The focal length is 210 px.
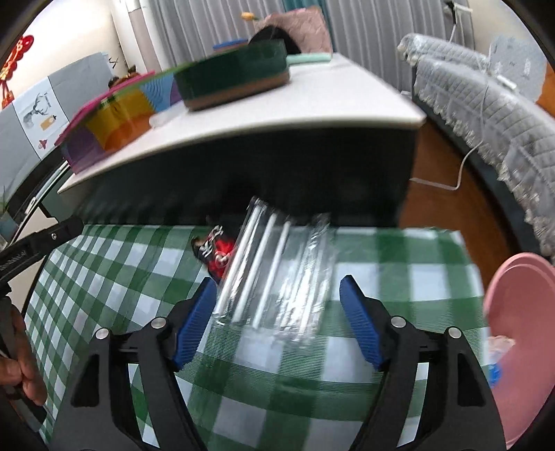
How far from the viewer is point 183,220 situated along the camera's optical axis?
0.719 feet

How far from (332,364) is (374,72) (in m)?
2.04

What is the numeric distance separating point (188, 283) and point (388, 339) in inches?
6.47

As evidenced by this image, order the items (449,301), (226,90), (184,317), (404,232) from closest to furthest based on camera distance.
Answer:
(184,317), (449,301), (404,232), (226,90)

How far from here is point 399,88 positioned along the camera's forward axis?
4.433ft

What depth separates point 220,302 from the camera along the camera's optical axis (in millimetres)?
137

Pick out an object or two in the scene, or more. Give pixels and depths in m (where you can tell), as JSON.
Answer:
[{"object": "green checked cloth", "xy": [305, 375], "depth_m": 0.110}, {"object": "pink bin", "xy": [520, 333]}, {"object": "grey quilted sofa", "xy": [485, 101]}, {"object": "white cable", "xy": [443, 186]}]

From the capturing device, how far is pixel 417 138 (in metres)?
0.11

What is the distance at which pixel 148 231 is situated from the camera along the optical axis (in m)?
0.23

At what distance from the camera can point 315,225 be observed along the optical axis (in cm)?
17.1

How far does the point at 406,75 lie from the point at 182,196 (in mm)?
2047

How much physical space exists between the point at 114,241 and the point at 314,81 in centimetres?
34.3

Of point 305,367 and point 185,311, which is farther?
point 305,367

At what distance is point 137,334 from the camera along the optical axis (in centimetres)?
6.3

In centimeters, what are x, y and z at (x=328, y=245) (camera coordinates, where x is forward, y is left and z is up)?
(16.3, -4.0, -1.4)

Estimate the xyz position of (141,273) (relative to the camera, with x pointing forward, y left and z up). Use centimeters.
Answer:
(19.4, 14.8, -5.0)

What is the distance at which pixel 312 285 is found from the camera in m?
0.15

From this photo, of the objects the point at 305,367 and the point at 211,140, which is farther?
the point at 211,140
